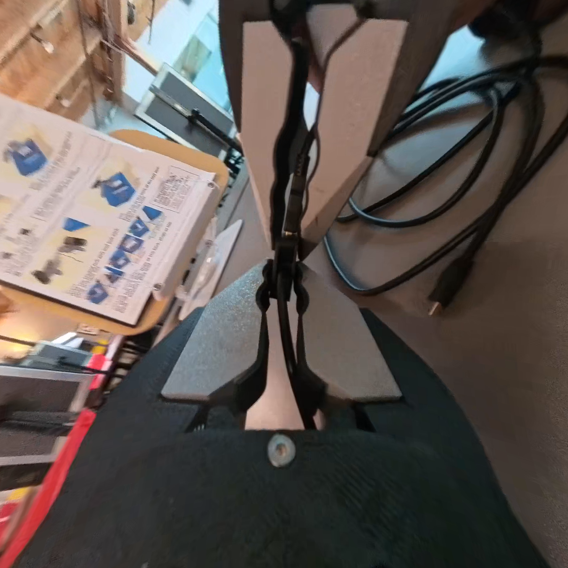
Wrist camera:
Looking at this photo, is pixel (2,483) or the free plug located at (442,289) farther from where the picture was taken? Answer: pixel (2,483)
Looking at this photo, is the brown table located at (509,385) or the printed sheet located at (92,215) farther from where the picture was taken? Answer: the printed sheet
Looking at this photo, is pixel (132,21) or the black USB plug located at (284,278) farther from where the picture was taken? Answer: pixel (132,21)
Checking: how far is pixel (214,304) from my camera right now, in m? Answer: 0.097 meters
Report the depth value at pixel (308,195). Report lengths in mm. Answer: 118 millimeters
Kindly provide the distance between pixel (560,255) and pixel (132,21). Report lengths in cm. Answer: 732.3 centimeters
